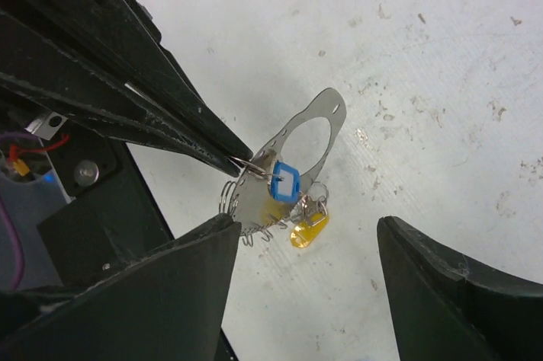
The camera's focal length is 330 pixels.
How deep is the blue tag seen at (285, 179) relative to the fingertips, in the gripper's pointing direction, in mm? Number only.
38

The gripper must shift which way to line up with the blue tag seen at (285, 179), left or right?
left

